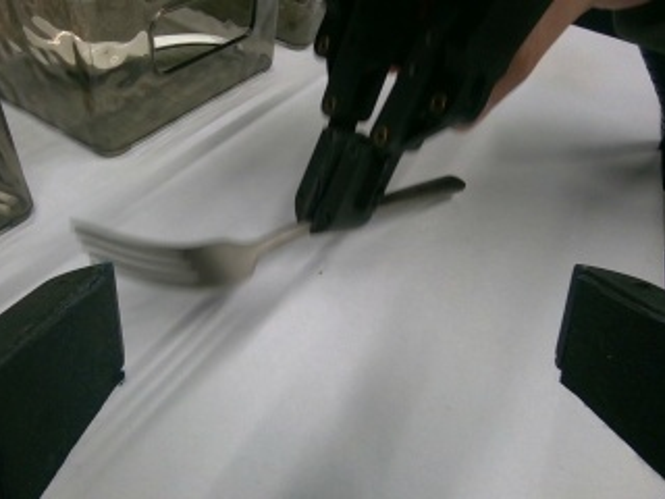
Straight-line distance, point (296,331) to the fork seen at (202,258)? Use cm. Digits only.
4.7

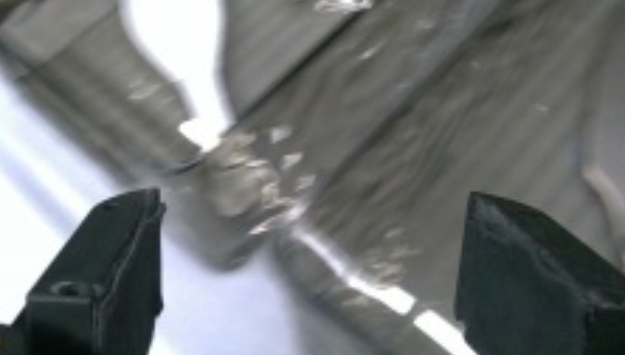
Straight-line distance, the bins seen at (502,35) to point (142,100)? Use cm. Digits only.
16.3

